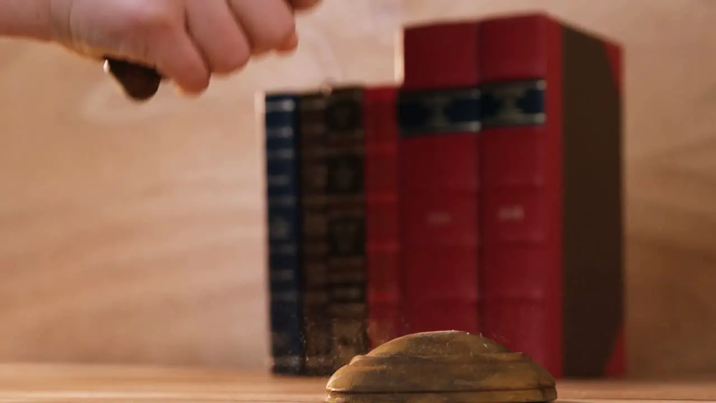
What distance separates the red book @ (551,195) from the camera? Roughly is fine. 105 cm
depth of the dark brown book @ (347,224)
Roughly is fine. 114 cm
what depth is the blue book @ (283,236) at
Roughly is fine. 115 cm
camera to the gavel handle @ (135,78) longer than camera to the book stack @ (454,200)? no
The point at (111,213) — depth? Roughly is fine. 148 cm
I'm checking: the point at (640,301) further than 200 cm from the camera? no
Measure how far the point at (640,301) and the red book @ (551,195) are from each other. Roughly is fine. 24 cm
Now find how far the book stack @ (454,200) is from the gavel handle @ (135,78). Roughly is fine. 26 cm
